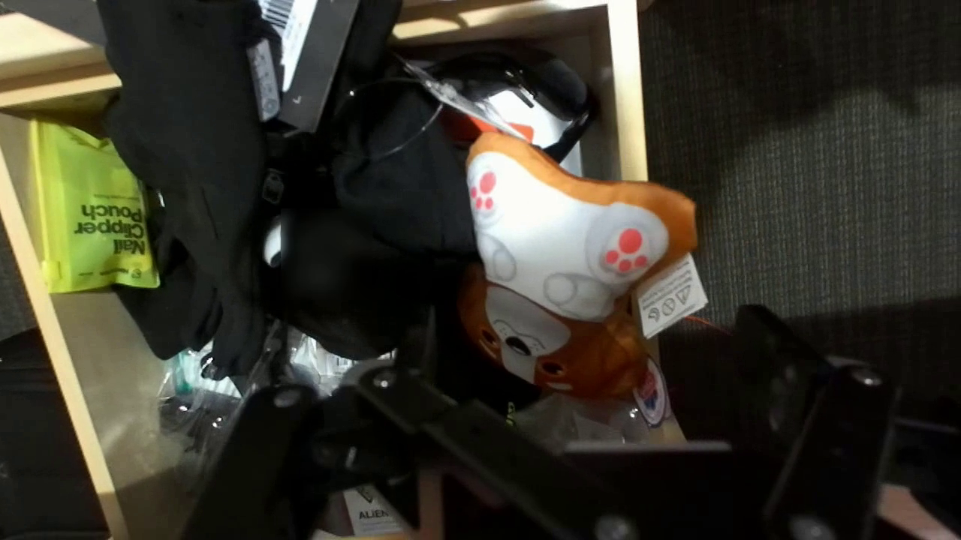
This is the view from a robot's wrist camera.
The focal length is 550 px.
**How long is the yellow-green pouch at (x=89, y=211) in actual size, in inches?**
~3.6 inches

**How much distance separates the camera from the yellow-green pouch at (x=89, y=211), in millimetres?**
~310 millimetres

